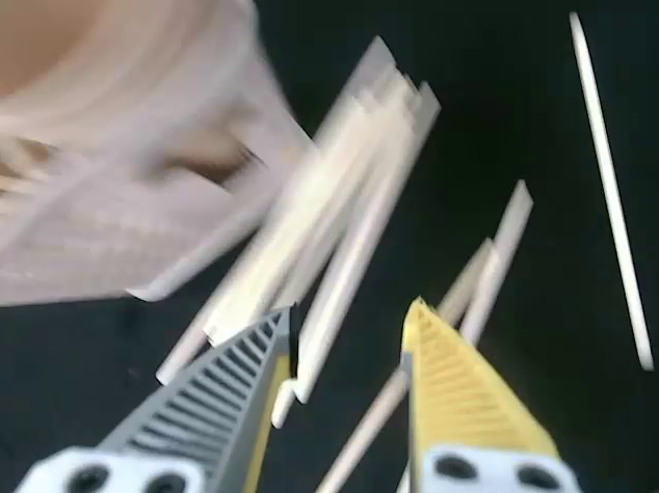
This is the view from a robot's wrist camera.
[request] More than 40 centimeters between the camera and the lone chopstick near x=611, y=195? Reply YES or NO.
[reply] NO
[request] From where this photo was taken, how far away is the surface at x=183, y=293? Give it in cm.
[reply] 28.5
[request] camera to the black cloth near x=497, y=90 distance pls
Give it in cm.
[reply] 27.3
